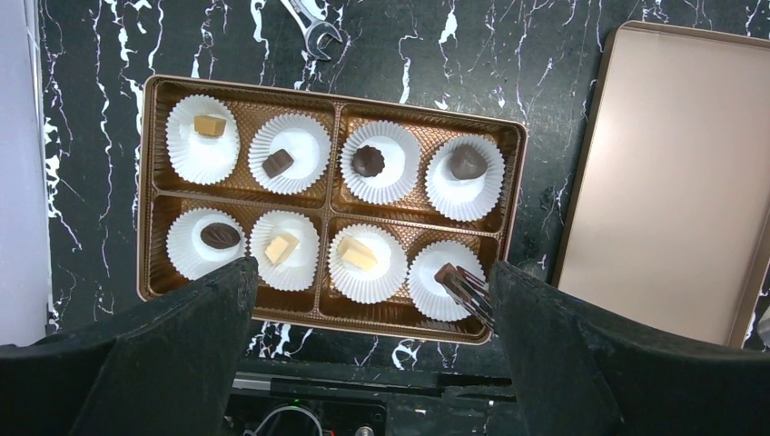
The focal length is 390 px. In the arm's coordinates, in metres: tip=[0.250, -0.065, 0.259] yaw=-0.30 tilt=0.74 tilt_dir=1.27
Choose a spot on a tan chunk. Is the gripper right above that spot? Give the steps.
Tan chunk: pixel (279, 250)
Where the gripper would land: (374, 210)
Gap right in the picture ≈ -0.088 m
Gap up in the picture ≈ -0.039 m
Picture right, in the arm's axes = (cos(yaw), sin(yaw)) = (cos(-0.30), sin(-0.30)) = (0.955, -0.296)
Picture up, in the arm's axes = (-sin(yaw), cos(yaw)) = (0.296, 0.955)
Move = gap right × picture right + gap up × picture up = -0.088 × (0.955, -0.296) + (-0.039) × (0.296, 0.955) = (-0.096, -0.011) m
Target = tip + move = (0.250, -0.065) + (-0.096, -0.011) = (0.154, -0.076) m
Distance to move = √((-0.096)² + (-0.011)²) = 0.097 m
Lined up (within 0.02 m)? 0.097 ≥ 0.02, so no
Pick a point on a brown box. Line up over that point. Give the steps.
Brown box: pixel (313, 308)
Where the gripper would land: (374, 210)
Gap right in the picture ≈ -0.054 m
Gap up in the picture ≈ -0.088 m
Picture right, in the arm's axes = (cos(yaw), sin(yaw)) = (cos(-0.30), sin(-0.30)) = (0.955, -0.296)
Picture up, in the arm's axes = (-sin(yaw), cos(yaw)) = (0.296, 0.955)
Move = gap right × picture right + gap up × picture up = -0.054 × (0.955, -0.296) + (-0.088) × (0.296, 0.955) = (-0.078, -0.068) m
Target = tip + move = (0.250, -0.065) + (-0.078, -0.068) = (0.172, -0.133) m
Distance to move = √((-0.078)² + (-0.068)²) = 0.103 m
Already lined up (within 0.02 m)? 0.103 ≥ 0.02, so no
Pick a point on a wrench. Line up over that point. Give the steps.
Wrench: pixel (313, 27)
Where the gripper would land: (374, 210)
Gap right in the picture ≈ -0.056 m
Gap up in the picture ≈ 0.167 m
Picture right, in the arm's axes = (cos(yaw), sin(yaw)) = (cos(-0.30), sin(-0.30)) = (0.955, -0.296)
Picture up, in the arm's axes = (-sin(yaw), cos(yaw)) = (0.296, 0.955)
Move = gap right × picture right + gap up × picture up = -0.056 × (0.955, -0.296) + 0.167 × (0.296, 0.955) = (-0.004, 0.176) m
Target = tip + move = (0.250, -0.065) + (-0.004, 0.176) = (0.246, 0.111) m
Distance to move = √((-0.004)² + 0.176²) = 0.176 m
Already lined up (within 0.02 m)? 0.176 ≥ 0.02, so no
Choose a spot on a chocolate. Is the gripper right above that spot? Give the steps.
Chocolate: pixel (367, 163)
Where the gripper would land: (374, 210)
Gap right in the picture ≈ -0.006 m
Gap up in the picture ≈ 0.042 m
Picture right, in the arm's axes = (cos(yaw), sin(yaw)) = (cos(-0.30), sin(-0.30)) = (0.955, -0.296)
Picture up, in the arm's axes = (-sin(yaw), cos(yaw)) = (0.296, 0.955)
Move = gap right × picture right + gap up × picture up = -0.006 × (0.955, -0.296) + 0.042 × (0.296, 0.955) = (0.007, 0.042) m
Target = tip + move = (0.250, -0.065) + (0.007, 0.042) = (0.257, -0.023) m
Distance to move = √(0.007² + 0.042²) = 0.043 m
Lined up (within 0.02 m)? 0.043 ≥ 0.02, so no
